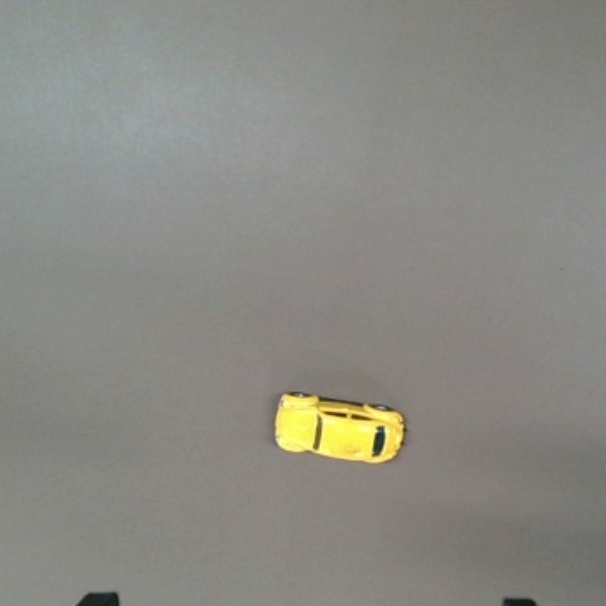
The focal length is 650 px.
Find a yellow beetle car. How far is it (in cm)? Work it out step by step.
Pixel: (345, 431)
Edges: (277, 419), (401, 438)
Size in the image = sqrt((401 - 277)^2 + (438 - 419)^2) = 125 px
True size ≈ 10.3 cm
Distance from the camera = focal length * true size / size in the image = 650 * 10.3 / 125 = 53.6 cm
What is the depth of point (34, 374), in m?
0.56
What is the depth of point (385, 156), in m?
0.51
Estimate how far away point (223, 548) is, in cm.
58.3
